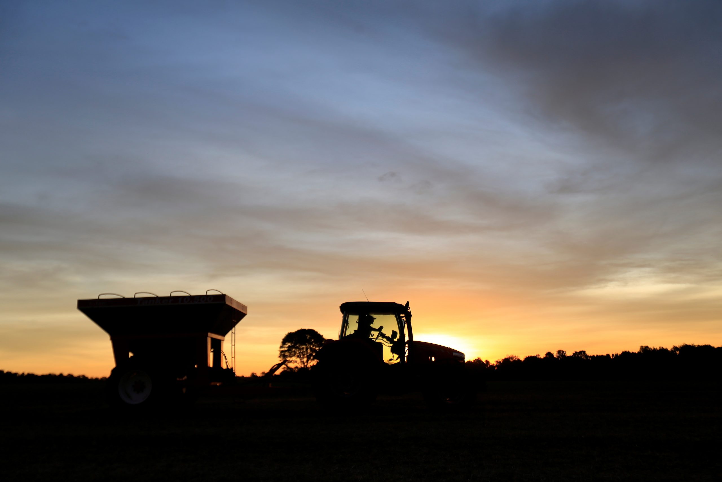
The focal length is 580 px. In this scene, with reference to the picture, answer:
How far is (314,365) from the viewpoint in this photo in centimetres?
1415

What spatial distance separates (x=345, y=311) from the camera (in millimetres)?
14391

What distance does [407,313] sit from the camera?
46.9ft

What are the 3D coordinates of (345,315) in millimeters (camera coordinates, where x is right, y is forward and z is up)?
(-380, 14477, -1867)

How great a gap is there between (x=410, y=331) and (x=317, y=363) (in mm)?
2418

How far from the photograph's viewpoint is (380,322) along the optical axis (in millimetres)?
14289

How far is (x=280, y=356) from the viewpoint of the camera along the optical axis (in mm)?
21266

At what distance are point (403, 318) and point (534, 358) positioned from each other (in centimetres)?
3235

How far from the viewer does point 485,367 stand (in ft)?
46.6

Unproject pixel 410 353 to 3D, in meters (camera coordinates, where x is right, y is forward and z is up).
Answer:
(1.22, 14.17, -2.78)

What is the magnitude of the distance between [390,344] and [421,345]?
33.5 inches

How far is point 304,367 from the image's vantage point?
18.4 m

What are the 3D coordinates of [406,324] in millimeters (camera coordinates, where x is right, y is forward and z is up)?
(1141, 14320, -2065)

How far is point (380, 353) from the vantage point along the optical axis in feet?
46.0

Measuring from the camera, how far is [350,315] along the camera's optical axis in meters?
14.4
